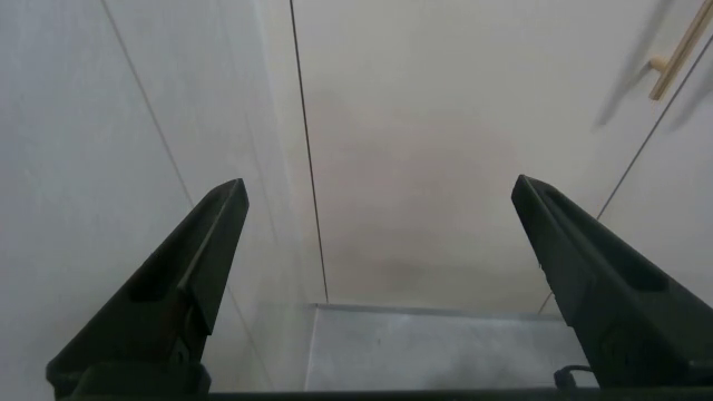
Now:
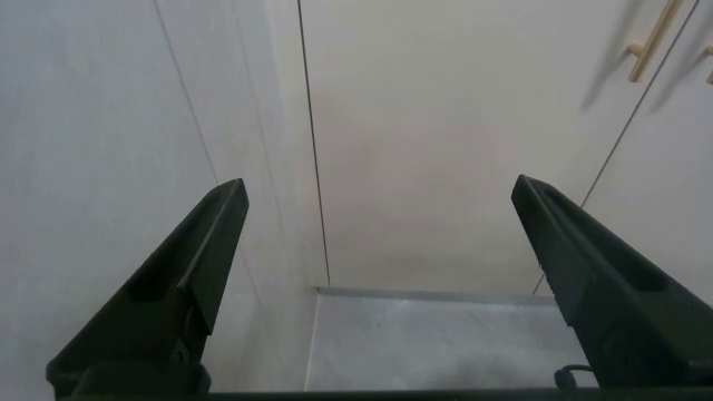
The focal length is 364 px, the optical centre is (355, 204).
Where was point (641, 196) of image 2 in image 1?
[655, 215]
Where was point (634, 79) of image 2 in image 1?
[656, 97]
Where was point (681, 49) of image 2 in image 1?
[707, 64]
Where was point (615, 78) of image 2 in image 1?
[633, 95]
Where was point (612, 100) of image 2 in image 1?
[629, 118]
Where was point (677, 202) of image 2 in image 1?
[694, 221]
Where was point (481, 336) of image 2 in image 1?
[485, 353]
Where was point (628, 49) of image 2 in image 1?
[649, 64]
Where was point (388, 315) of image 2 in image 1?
[388, 330]
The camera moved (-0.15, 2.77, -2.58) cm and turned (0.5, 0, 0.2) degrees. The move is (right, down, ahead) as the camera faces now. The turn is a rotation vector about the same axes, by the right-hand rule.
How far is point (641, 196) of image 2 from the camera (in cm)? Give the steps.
Match in image 1: (655, 215)
Lens distortion: small
Without the rotation = (655, 215) rotated by (-0.5, 0, -0.2) degrees = (655, 217)
Parallax in y = 217 - 196 = 21 px
Pixels from centre = 217 - 204 = 13 px
Depth = (focal length * move down - pixels from centre * move ahead) / parallax = (364 * 2.77 - 13 * (-2.58)) / 21 = (1008.28 - (-33.54)) / 21 = 1041.82 / 21 = 49.6 cm
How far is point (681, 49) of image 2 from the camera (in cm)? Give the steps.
Match in image 1: (707, 64)
Lens distortion: small
Without the rotation = (707, 64) rotated by (-0.5, 0, -0.2) degrees = (705, 66)
Parallax in x = 705 - 681 = 24 px
Pixels from centre = 705 - 355 = 350 px
Depth = (focal length * move right - pixels from centre * move ahead) / parallax = (364 * (-0.15) - 350 * (-2.58)) / 24 = (-54.6 - (-903)) / 24 = 848.4 / 24 = 35.4 cm
